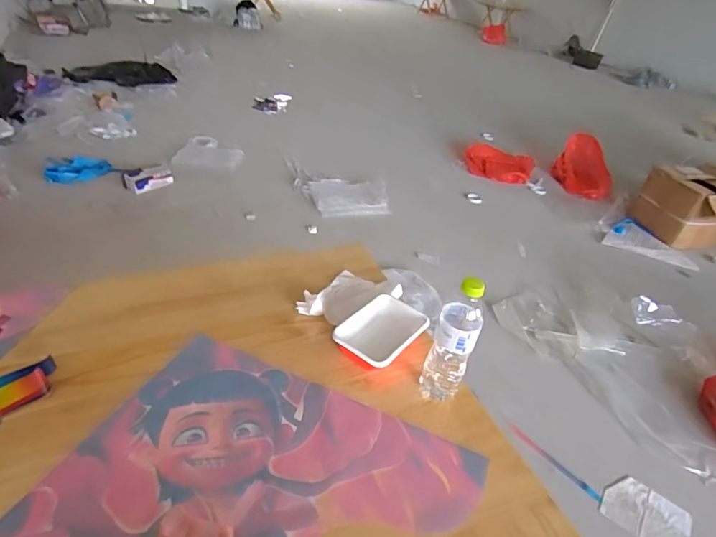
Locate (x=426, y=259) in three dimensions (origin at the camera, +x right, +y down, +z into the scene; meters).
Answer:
(0.319, -0.042, 2.110)

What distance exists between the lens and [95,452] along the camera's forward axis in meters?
0.636

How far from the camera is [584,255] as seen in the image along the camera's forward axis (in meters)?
2.170

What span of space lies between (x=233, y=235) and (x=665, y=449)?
1884 mm

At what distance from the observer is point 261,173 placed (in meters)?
2.691

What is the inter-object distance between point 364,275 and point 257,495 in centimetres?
53.8

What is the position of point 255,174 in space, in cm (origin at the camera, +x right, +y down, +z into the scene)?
(-60.2, -54.9, 266.8)

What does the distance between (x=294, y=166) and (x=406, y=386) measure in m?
2.257

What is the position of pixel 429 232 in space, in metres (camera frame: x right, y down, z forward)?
(0.363, -0.184, 2.303)

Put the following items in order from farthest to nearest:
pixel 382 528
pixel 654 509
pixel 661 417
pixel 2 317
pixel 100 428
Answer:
pixel 661 417 → pixel 654 509 → pixel 2 317 → pixel 100 428 → pixel 382 528

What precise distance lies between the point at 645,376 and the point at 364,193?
1534 mm

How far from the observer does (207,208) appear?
235.5cm

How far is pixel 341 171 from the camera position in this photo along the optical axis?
9.346ft

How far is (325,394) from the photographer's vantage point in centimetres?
75.6

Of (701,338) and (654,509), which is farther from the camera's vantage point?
(701,338)

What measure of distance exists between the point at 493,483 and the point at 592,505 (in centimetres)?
74.6

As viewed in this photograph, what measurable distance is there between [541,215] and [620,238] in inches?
16.23

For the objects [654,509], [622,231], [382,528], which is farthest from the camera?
[622,231]

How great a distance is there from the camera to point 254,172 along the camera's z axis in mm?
2688

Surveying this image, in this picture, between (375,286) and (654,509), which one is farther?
(654,509)

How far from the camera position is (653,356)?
1641mm

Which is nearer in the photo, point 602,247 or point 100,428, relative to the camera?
point 100,428

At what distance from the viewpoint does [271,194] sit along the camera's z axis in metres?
2.459
